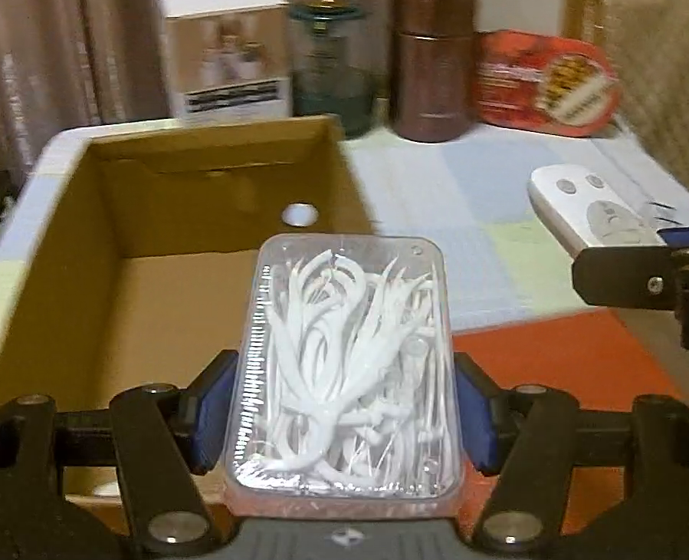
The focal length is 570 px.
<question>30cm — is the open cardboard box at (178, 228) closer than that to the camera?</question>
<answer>no</answer>
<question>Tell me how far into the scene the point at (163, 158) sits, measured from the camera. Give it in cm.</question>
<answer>About 45.9cm.</answer>
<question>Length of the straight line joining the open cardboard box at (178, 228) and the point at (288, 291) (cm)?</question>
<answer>roughly 38.2cm</answer>
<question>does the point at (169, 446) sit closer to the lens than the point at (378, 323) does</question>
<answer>yes</answer>
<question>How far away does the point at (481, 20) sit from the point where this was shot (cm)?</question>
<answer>Somewhere near 103.9cm.</answer>
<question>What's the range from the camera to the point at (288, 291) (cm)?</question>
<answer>Depth: 15.5cm.</answer>
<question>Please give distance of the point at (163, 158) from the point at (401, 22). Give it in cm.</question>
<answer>~34.6cm</answer>
